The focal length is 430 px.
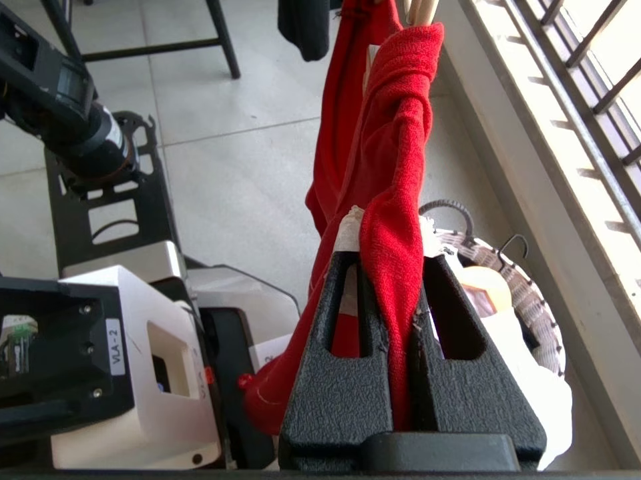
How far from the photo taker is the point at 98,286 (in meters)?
0.319

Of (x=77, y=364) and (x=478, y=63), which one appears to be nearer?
(x=77, y=364)

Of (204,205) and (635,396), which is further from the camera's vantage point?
(204,205)

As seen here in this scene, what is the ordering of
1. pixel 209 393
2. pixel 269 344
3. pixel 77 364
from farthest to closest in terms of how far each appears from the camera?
pixel 269 344 > pixel 209 393 > pixel 77 364

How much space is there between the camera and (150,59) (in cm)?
132.1

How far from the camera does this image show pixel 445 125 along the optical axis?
1.220m

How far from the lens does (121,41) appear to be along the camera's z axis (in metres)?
1.313

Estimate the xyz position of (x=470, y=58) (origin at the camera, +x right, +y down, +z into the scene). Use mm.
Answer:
(387, -471, 1092)

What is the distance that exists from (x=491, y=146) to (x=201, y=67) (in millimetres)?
869

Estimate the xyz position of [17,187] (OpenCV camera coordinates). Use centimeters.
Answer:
(-77.7, -13.4, 115.0)

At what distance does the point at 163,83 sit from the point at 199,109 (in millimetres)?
148

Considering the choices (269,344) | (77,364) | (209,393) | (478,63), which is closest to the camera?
(77,364)

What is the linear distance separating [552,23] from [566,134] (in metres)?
0.273

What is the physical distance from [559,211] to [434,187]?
1.085 ft

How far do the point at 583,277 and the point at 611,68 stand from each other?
0.429 m

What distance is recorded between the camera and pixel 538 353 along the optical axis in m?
0.700

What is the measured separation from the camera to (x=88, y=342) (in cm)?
30.2

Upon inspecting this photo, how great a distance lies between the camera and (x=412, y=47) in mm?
131

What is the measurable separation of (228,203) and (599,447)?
40.24 inches

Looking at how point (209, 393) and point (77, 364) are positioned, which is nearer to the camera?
point (77, 364)

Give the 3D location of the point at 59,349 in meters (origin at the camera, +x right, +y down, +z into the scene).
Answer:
(-0.175, 0.073, 0.300)

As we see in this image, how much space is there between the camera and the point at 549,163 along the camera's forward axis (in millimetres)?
883

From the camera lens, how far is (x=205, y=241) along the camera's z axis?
1066mm
